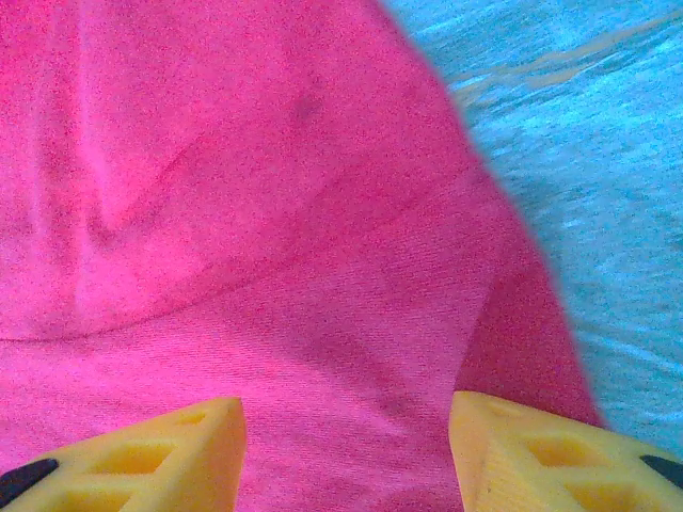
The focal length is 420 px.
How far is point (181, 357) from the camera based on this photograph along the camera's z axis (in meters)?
0.127

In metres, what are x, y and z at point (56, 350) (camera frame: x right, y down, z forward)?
(-0.100, 0.033, 0.144)

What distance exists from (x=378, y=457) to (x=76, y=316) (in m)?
0.110

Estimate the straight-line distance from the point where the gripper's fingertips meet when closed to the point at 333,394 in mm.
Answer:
21

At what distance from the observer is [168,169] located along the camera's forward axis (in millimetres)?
126

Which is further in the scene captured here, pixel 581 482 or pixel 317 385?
pixel 317 385

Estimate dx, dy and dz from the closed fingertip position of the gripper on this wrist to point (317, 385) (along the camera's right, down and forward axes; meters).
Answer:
(-0.008, 0.000, 0.021)

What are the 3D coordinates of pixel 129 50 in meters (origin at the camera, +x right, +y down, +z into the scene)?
(-0.066, -0.064, 0.128)

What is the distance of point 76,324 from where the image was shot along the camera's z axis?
0.461 feet

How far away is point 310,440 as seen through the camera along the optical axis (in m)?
0.117

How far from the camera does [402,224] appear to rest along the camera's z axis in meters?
0.104

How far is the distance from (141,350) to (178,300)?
2.2cm

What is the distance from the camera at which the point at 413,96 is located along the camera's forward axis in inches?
4.00

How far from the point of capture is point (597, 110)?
3.52 inches

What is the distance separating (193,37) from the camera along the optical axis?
0.120 metres

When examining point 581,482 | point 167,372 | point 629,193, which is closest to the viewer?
point 581,482

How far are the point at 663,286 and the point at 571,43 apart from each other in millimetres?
56

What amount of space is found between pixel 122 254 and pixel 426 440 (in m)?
0.107

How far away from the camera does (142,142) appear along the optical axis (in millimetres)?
129

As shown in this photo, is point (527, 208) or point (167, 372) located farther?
point (167, 372)

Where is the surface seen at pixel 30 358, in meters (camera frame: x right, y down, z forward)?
(-0.113, 0.037, 0.149)

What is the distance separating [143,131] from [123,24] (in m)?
0.034

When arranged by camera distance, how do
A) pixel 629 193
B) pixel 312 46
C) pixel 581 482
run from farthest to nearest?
pixel 312 46
pixel 629 193
pixel 581 482

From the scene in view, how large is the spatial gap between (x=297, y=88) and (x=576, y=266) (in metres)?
0.082

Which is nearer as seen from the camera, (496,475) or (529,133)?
(496,475)

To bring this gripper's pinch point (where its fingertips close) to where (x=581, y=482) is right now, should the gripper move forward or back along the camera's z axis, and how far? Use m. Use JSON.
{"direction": "back", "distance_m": 0.035}

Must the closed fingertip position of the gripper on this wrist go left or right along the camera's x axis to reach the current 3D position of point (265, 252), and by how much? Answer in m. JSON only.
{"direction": "left", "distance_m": 0.023}
